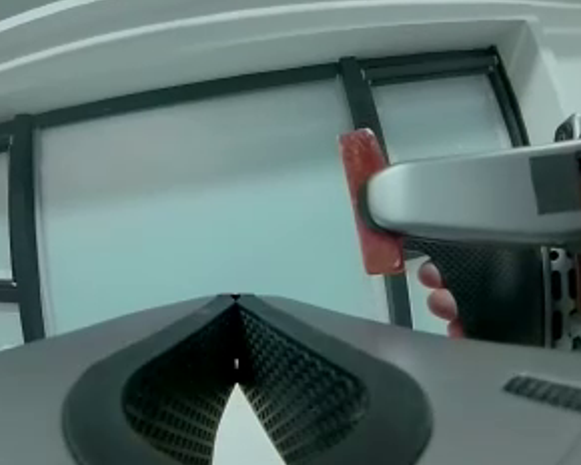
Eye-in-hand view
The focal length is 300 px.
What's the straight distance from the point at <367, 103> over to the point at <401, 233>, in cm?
~135.0 cm
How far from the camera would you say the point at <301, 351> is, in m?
~0.089 m
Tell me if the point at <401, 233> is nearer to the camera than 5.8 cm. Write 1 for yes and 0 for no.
0
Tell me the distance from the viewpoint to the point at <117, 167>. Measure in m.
~1.231 m
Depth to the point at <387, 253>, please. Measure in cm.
~10.8 cm
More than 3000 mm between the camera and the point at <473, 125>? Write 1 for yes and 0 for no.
0
